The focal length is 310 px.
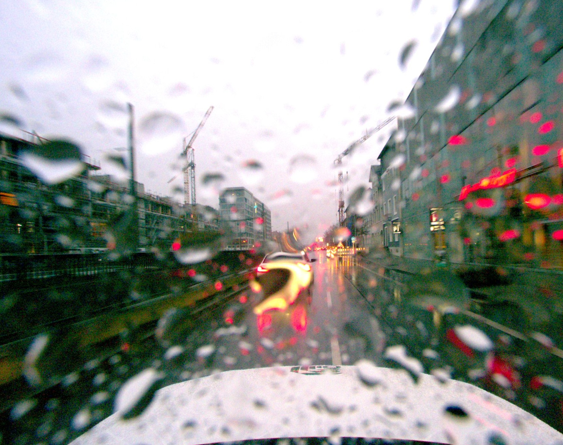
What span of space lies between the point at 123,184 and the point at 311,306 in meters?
78.6

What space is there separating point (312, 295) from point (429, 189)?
2294cm

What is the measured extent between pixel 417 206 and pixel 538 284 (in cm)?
2321

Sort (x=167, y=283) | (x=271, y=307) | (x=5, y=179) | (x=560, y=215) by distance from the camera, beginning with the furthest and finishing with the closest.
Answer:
(x=5, y=179) → (x=560, y=215) → (x=271, y=307) → (x=167, y=283)

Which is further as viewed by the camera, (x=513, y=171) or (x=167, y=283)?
(x=513, y=171)

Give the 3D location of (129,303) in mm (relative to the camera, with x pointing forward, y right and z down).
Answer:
(5855, -2737, 1470)

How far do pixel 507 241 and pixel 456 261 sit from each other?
6.89m

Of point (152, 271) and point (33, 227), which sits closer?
point (152, 271)

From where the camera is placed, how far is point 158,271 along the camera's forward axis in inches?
269

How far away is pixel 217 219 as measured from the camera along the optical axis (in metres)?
34.0

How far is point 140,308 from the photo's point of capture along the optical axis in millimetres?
5776

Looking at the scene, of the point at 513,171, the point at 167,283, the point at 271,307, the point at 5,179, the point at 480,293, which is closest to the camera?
the point at 167,283

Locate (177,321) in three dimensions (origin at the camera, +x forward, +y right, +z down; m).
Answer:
(6.16, -2.01, 1.91)

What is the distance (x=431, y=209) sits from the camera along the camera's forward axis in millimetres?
23905

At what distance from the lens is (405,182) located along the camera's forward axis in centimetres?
3599

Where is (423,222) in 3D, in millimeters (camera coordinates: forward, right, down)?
(29242, 13895, -4)

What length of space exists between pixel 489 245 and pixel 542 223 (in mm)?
4707

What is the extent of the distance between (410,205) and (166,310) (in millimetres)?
32606

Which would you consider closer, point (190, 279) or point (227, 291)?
point (190, 279)

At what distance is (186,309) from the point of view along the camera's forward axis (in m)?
7.46

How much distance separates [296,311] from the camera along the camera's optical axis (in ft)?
30.9

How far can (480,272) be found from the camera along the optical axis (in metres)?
11.1

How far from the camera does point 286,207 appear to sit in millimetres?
39566
